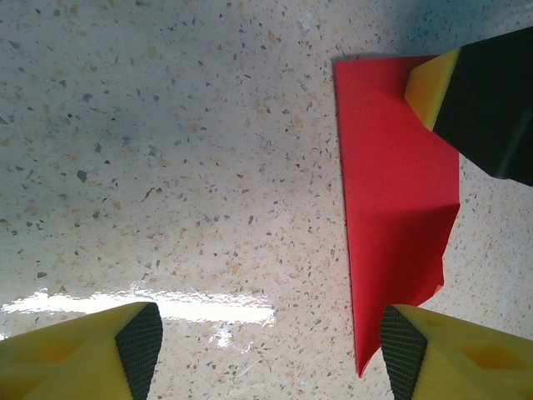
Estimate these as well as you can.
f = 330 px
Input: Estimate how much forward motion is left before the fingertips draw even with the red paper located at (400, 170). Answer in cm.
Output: about 11.5 centimetres
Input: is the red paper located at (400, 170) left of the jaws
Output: no
